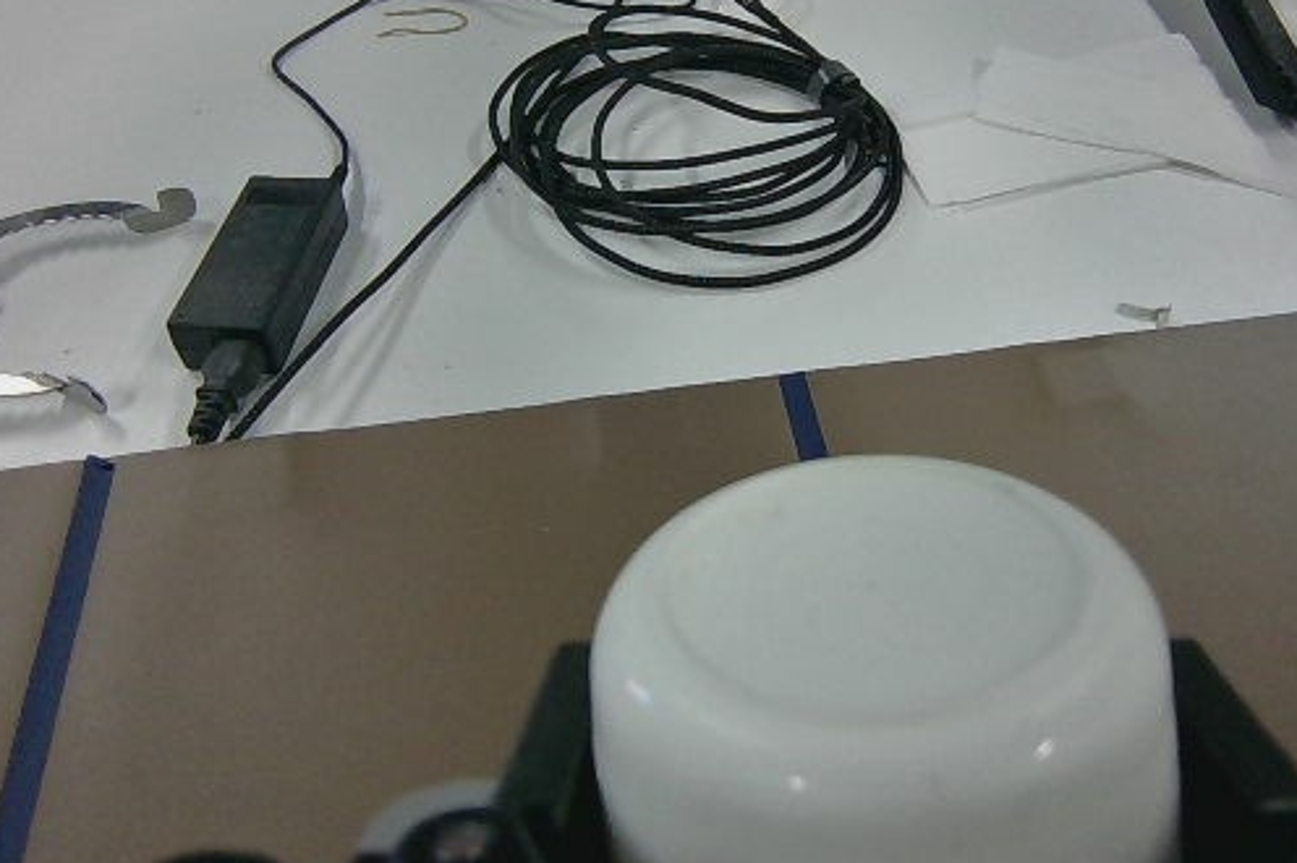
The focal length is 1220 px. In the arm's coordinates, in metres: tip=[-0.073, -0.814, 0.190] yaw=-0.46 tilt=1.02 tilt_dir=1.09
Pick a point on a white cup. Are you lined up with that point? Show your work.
White cup: pixel (879, 673)
Going straight down, the gripper lands at: (874, 699)
Offset right in the picture ≈ -0.004 m
Offset up in the picture ≈ -0.026 m (measured in the arm's xy plane; from this camera angle, the point appears above the landing spot)
Picture right, in the arm's axes = (cos(yaw), sin(yaw)) = (cos(-0.46), sin(-0.46)) = (0.896, -0.444)
Picture up, in the arm's axes = (-sin(yaw), cos(yaw)) = (0.444, 0.896)
Move = offset right * picture right + offset up * picture up = -0.004 * (0.896, -0.444) + (-0.026) * (0.444, 0.896) = (-0.015, -0.022) m
Target = tip + move = (-0.073, -0.814) + (-0.015, -0.022) = (-0.088, -0.836) m
Distance to move = sqrt((-0.015)^2 + (-0.022)^2) = 0.027 m
Lined up (within 0.02 m)? 0.027 >= 0.02, so no
